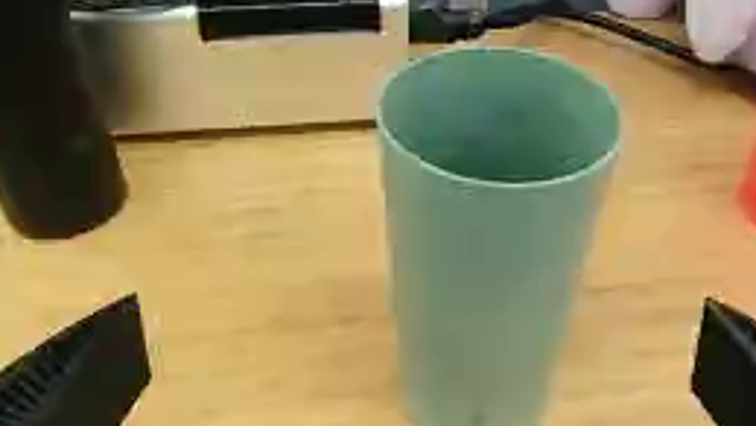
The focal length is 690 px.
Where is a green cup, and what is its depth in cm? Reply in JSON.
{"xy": [497, 141], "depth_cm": 30.4}
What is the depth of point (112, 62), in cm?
47.7
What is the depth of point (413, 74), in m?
0.28
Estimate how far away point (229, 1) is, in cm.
47.9
